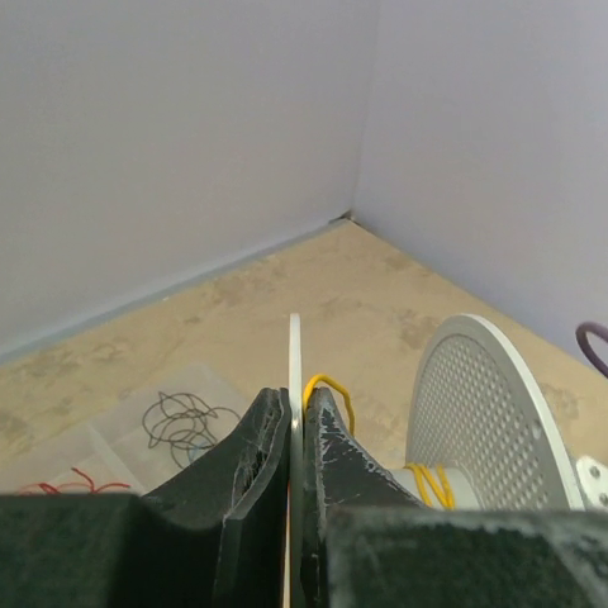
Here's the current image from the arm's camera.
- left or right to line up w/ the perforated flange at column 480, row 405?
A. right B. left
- A. right
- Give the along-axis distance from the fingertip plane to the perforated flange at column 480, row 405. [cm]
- 1.3 centimeters
